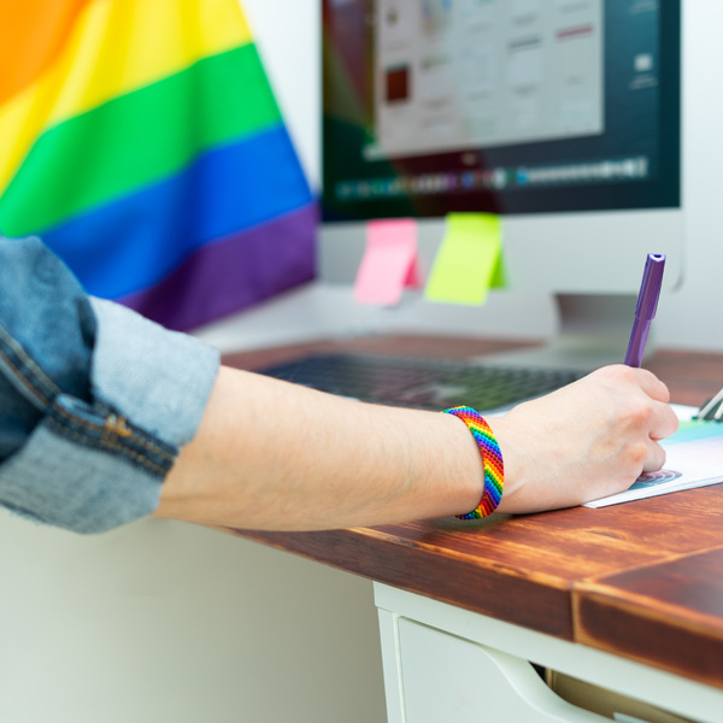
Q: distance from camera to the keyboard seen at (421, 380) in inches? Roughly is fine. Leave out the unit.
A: 41
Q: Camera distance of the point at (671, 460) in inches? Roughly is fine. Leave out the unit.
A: 33
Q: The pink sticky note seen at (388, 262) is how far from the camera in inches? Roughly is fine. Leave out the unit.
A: 47
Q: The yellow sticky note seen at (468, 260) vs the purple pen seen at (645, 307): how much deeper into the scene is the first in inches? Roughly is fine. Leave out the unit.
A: 13
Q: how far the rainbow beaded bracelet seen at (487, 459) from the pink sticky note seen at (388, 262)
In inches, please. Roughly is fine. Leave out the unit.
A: 18
